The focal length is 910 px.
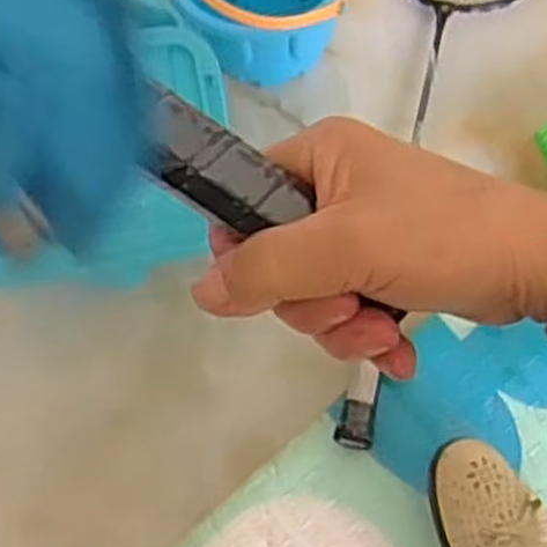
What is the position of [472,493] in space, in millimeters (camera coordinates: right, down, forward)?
(145, 160, 666)

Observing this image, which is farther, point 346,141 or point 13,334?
point 13,334

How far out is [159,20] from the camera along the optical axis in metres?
0.740

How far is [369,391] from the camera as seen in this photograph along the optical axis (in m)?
0.733

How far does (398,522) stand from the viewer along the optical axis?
72.1cm

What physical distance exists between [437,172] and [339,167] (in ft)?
0.098

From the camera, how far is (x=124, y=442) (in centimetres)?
75.7

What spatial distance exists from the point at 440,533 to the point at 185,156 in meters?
0.502

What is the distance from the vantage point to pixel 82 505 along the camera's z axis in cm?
74.9

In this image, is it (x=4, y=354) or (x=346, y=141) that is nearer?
(x=346, y=141)

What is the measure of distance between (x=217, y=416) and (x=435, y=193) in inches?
20.12

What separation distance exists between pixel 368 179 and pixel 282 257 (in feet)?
0.120

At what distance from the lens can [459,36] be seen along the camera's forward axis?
84.0 centimetres

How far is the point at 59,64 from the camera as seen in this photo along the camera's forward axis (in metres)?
0.247

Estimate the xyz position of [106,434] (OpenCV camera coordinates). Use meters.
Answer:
(-0.139, 0.134, 0.762)

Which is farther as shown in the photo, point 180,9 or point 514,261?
point 180,9

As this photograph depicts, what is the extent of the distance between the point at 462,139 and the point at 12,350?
44.7 cm

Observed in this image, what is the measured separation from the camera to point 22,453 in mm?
770

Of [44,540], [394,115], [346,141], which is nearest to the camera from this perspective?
[346,141]

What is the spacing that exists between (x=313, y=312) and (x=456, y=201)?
0.054m

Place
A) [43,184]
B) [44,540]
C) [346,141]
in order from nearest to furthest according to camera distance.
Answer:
[43,184]
[346,141]
[44,540]

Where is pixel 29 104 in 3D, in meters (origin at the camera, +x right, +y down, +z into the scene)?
(-0.065, -0.045, 0.242)

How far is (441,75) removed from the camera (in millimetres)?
837
